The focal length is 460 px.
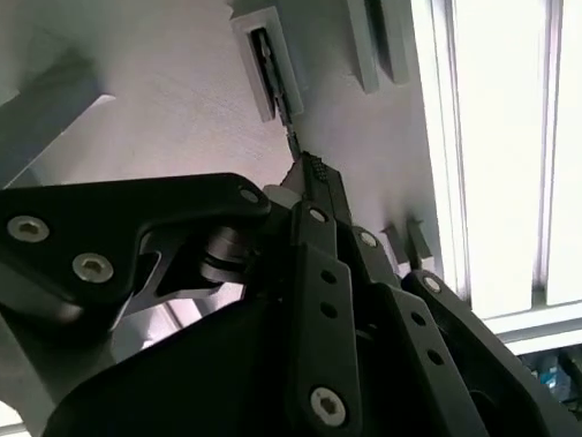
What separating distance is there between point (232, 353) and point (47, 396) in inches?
1.10

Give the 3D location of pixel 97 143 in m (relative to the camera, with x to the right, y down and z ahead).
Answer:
(-0.078, -0.030, 0.182)

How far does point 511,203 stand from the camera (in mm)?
212

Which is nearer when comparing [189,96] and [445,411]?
[445,411]

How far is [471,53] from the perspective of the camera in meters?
0.174

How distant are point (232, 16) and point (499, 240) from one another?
0.534 feet

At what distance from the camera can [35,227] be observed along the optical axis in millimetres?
76

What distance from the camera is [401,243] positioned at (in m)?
0.209

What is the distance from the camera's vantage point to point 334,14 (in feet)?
0.520

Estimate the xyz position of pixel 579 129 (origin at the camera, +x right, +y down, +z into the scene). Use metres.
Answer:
(0.121, -0.037, 0.193)

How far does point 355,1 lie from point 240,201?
71 mm

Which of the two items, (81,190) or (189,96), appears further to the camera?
(189,96)

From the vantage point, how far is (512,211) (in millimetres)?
215

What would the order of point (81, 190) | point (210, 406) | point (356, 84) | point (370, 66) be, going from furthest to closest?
point (356, 84) → point (370, 66) → point (81, 190) → point (210, 406)

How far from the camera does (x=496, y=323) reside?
257mm

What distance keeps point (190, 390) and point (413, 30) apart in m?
0.147

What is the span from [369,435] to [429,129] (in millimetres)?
143

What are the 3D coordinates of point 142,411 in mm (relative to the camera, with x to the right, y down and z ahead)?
(-20, 26, 60)

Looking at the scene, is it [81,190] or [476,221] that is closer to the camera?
[81,190]

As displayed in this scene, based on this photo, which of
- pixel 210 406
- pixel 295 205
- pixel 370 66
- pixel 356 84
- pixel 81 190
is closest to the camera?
pixel 210 406

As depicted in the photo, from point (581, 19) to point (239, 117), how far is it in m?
0.133

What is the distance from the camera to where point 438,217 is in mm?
212

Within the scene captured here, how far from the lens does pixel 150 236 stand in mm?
92
